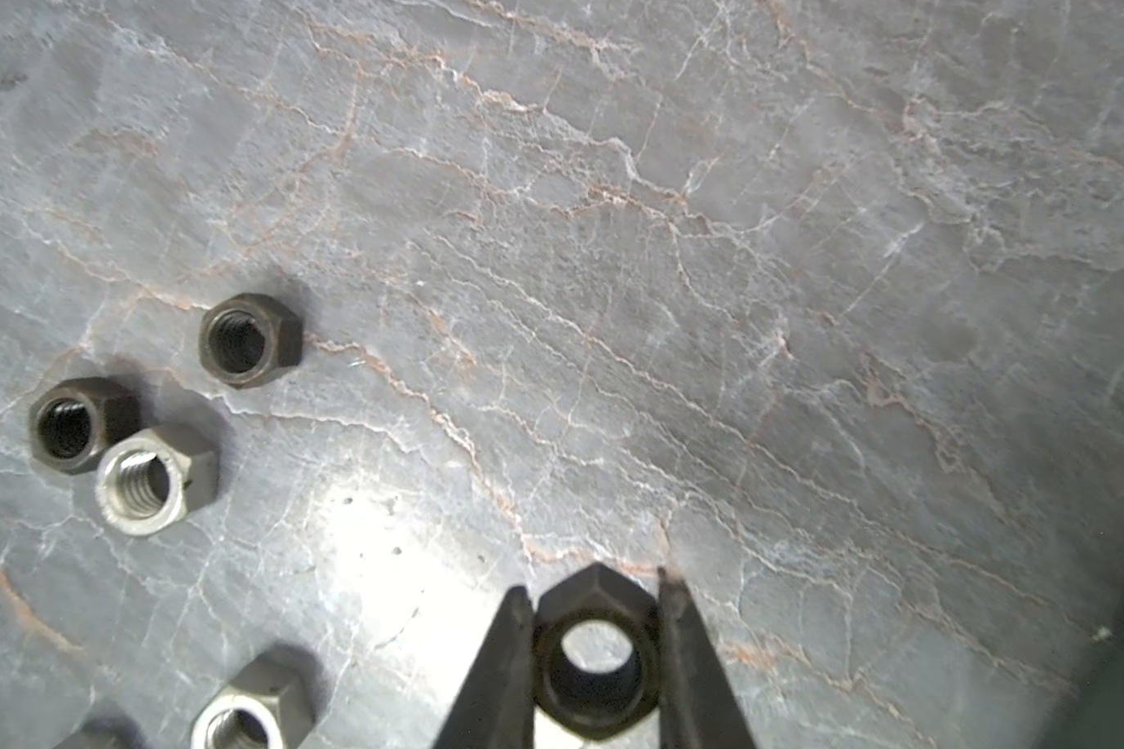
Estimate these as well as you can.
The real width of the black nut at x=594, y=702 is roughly 19 mm.
